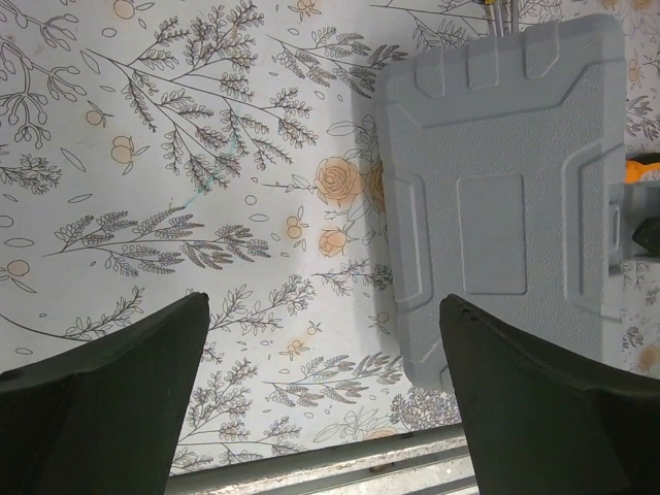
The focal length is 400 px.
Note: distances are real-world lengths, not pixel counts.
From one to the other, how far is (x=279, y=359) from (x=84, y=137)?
0.161 metres

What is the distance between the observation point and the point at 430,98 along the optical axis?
0.206 meters

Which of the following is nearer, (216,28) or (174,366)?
(174,366)

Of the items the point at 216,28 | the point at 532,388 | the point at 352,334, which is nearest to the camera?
the point at 532,388

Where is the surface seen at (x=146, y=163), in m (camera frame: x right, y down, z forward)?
(-0.096, -0.046, 0.206)

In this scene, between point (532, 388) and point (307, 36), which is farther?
point (307, 36)

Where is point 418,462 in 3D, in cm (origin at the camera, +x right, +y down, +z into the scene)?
(6.6, 16.1, 30.7)

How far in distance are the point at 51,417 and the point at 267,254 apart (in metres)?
0.173

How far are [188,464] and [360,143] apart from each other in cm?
22.0

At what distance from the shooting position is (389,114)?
0.217 m

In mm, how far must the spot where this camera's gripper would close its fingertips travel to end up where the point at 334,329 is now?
117

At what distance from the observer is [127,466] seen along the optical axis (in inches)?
3.59

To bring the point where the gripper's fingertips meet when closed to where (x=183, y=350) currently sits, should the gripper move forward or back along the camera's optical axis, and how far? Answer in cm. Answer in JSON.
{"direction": "back", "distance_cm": 2.5}

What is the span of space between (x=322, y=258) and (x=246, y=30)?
0.135 meters

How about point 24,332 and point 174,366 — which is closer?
point 174,366

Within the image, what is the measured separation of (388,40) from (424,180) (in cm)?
9.9

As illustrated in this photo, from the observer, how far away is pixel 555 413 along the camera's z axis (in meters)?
0.075

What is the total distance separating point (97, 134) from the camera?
195mm

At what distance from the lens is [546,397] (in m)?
0.078

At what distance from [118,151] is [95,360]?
0.148 m

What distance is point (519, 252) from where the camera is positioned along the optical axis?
207mm

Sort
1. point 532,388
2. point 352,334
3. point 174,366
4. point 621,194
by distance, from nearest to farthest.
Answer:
point 532,388 → point 174,366 → point 621,194 → point 352,334

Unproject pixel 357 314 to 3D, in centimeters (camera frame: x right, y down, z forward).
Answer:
(1.6, 4.0, 26.6)

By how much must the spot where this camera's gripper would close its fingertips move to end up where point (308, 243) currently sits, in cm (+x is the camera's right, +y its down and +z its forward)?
(-1.1, -2.4, 9.7)

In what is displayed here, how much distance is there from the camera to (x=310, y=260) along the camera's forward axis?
9.79 inches

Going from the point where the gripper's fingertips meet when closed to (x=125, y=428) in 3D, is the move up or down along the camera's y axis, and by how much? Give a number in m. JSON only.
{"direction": "down", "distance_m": 0.021}

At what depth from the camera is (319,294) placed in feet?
0.833
